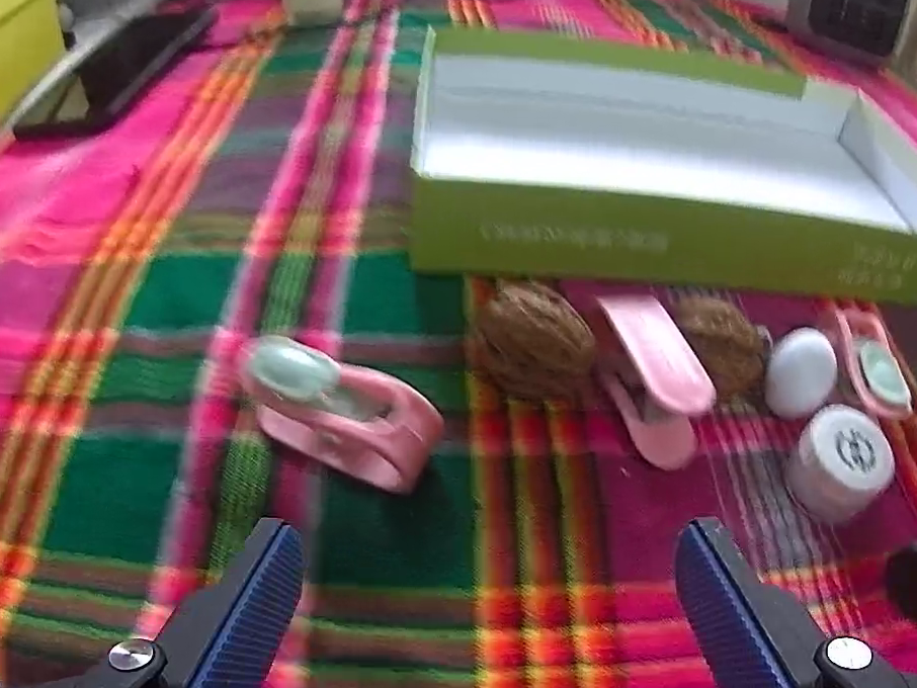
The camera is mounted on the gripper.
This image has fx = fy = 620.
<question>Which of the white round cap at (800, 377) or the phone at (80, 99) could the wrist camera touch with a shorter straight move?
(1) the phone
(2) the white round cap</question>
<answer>2</answer>
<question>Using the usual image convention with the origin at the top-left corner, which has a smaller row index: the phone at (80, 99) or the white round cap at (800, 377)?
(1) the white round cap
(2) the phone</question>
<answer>2</answer>
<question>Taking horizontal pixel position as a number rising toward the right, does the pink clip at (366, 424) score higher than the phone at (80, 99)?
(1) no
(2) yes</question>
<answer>2</answer>
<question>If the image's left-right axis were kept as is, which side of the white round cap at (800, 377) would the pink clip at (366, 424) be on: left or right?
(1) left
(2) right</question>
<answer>1</answer>
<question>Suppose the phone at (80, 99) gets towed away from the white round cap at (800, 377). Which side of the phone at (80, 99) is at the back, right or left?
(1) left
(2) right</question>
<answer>2</answer>
